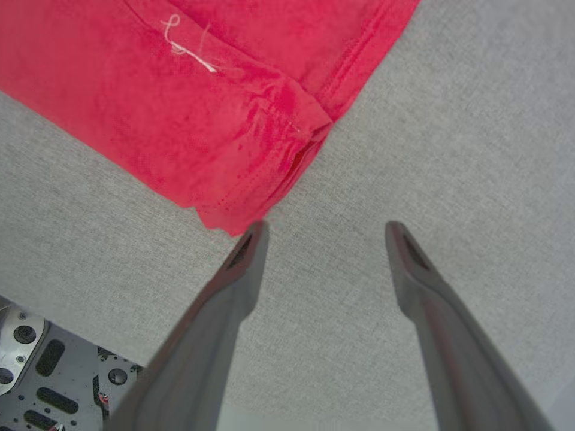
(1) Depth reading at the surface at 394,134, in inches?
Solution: 6.7
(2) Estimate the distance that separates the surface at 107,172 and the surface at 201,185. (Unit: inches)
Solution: 2.1
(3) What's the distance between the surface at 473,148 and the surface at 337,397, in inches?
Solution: 7.7
